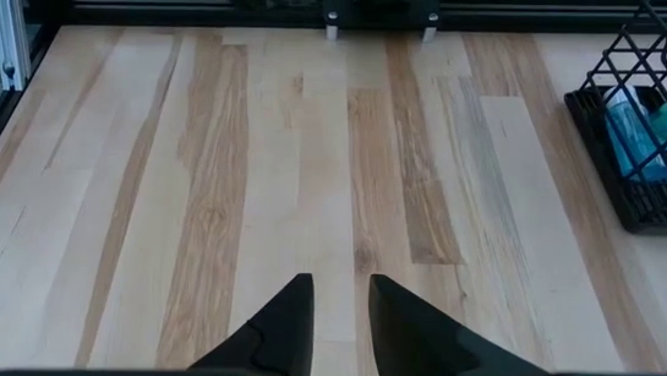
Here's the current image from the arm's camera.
Find the left/right offset of the blue bottle at (623, 114) relative to the tips of the gripper. Measure in centimetres. Count right as positive.
25.7
In camera terms, does the TCP go up or down to point at the blue bottle at (623, 114)?
up
What forward distance along the approach axis separates the fingertips from the blue bottle at (623, 114)? Measure in centimetres.
24.3
